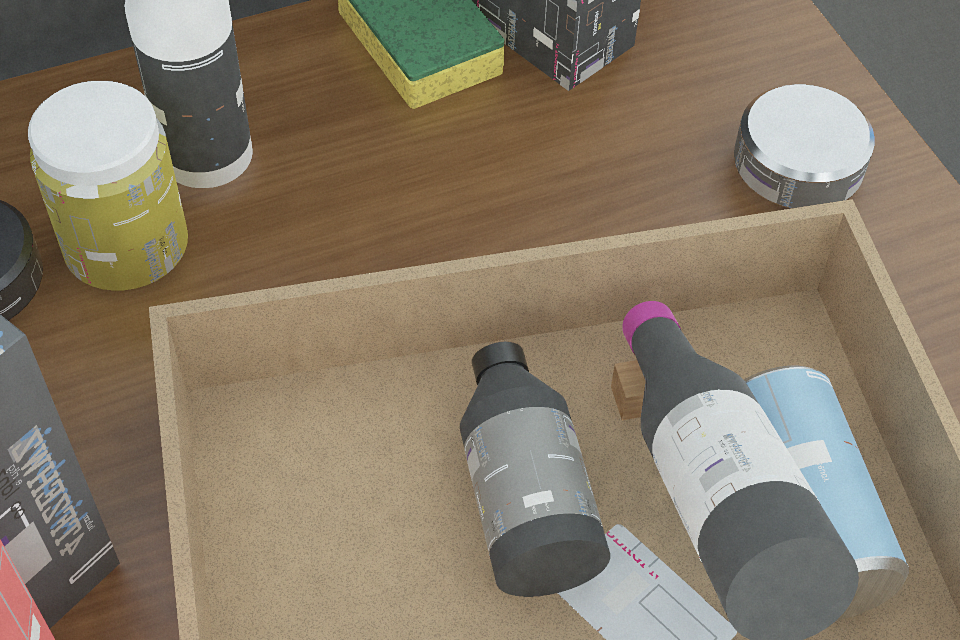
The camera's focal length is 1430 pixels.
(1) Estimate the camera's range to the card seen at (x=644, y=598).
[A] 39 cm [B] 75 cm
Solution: [B]
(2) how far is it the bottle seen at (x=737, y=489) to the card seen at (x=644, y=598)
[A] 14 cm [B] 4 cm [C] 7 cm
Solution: [A]
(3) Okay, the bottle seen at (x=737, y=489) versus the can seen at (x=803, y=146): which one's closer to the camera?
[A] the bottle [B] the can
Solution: [A]
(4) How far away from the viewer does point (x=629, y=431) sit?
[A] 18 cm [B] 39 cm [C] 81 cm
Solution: [C]
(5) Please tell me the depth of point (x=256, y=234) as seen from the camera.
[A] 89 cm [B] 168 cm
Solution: [A]
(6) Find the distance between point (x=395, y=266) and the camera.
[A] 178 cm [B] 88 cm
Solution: [B]
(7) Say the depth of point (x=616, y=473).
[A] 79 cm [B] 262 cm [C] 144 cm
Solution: [A]
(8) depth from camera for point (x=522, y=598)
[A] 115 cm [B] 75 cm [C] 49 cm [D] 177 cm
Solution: [B]
